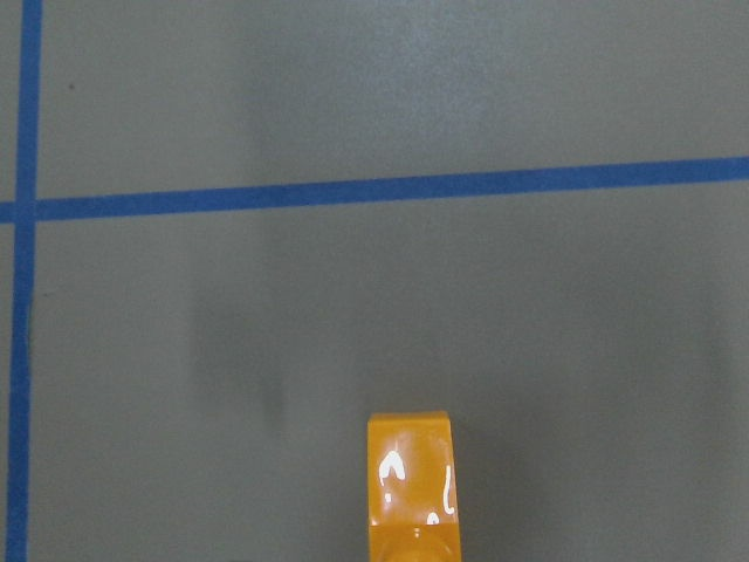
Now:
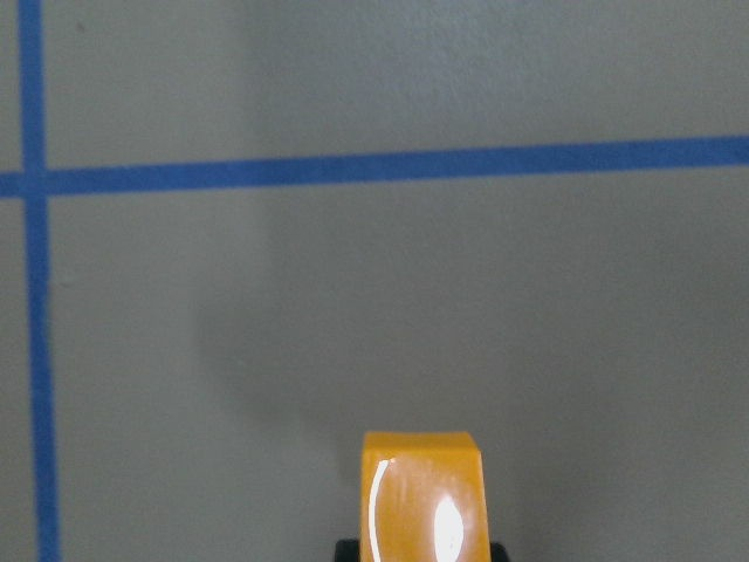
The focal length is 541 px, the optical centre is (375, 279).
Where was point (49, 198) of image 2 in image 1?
[39, 223]
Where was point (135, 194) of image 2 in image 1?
[110, 220]
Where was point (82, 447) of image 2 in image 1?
[53, 437]
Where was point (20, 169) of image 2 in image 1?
[11, 199]
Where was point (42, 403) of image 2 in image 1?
[20, 398]
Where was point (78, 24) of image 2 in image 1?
[70, 84]
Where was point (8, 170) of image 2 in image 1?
[4, 200]
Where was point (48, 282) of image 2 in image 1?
[32, 294]
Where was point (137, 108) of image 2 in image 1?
[115, 151]
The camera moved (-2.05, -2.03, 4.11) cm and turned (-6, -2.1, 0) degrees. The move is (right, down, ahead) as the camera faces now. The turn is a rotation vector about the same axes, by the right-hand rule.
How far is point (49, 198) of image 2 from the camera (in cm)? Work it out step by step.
Same point in image 1: (39, 223)
Lens distortion: small
Corrected for the turn = (39, 223) rotated by (6, 2.1, 0) degrees = (61, 167)
Parallax in y = 167 - 198 = -31 px
Pixels from centre = 167 - 279 = -112 px
Depth = (focal length × move down - pixels from centre × move ahead) / parallax = (541 × (-2.03) - (-112) × 4.11) / (-31) = (-1098.23 - (-460.32)) / (-31) = -637.91 / (-31) = 20.6 cm
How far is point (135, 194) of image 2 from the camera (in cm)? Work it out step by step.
Same point in image 1: (110, 220)
Lens distortion: small
Corrected for the turn = (110, 220) rotated by (6, 2.1, 0) degrees = (130, 163)
Parallax in y = 163 - 194 = -31 px
Pixels from centre = 163 - 279 = -116 px
Depth = (focal length × move down - pixels from centre × move ahead) / parallax = (541 × (-2.03) - (-116) × 4.11) / (-31) = (-1098.23 - (-476.76)) / (-31) = -621.47 / (-31) = 20.0 cm
